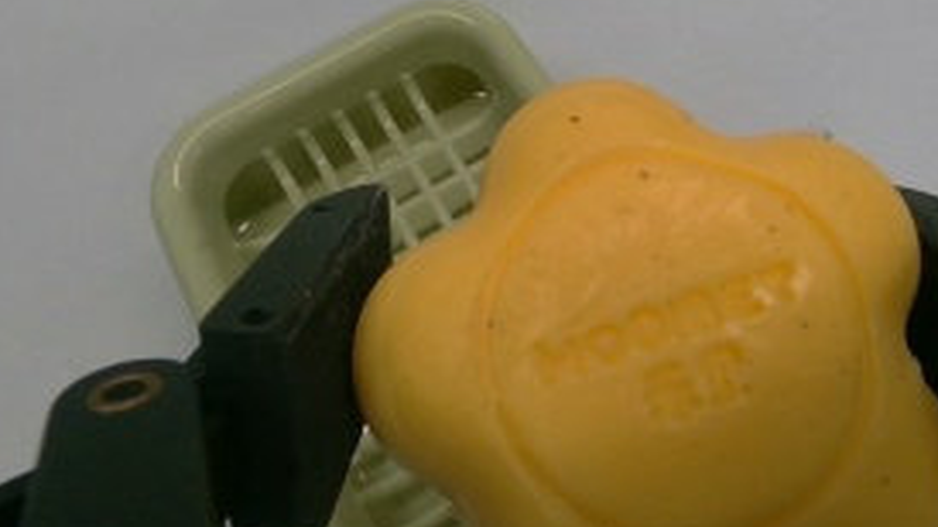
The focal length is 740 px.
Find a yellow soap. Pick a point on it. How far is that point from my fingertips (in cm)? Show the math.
Where the fingertips would meet: at (615, 234), depth ≈ 11.2 cm
Yellow soap: at (641, 381), depth ≈ 6.7 cm
Forward = object depth - fingertip depth = 6.7 - 11.2 = -4.5 cm
Right of the fingertips ≈ -0.2 cm
Down from the fingertips ≈ 1.1 cm
Total distance = √(forward² + right² + down²) = √((-4.5)² + (-0.2)² + 1.1²) = 4.6 cm
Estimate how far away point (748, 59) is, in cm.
19.3
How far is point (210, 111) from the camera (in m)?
0.156
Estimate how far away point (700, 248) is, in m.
0.068
